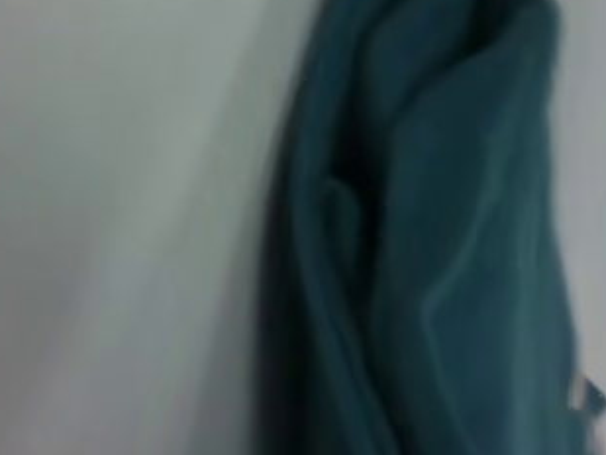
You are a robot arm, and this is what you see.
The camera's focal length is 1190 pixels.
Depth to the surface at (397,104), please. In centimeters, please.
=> 24.8 centimeters
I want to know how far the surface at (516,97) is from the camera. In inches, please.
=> 9.7 inches
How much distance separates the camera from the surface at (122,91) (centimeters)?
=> 16.9 centimeters
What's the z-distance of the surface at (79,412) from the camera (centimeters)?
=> 16.0 centimeters
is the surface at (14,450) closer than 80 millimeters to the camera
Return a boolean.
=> False
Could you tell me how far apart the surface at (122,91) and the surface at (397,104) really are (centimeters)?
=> 9.1 centimeters
